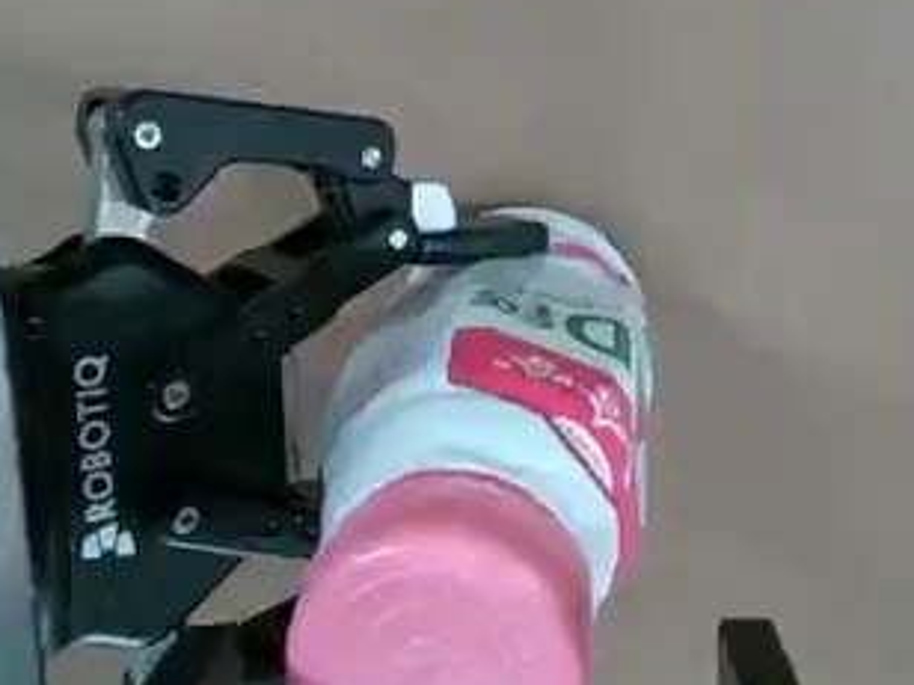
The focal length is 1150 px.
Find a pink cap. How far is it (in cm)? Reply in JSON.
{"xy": [443, 615], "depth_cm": 14.1}
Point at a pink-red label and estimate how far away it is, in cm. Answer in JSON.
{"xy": [568, 392], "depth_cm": 19.0}
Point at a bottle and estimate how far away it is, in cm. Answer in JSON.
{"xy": [482, 467], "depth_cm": 16.3}
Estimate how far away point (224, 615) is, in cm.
36.1
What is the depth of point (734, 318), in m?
0.339
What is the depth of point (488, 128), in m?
0.333
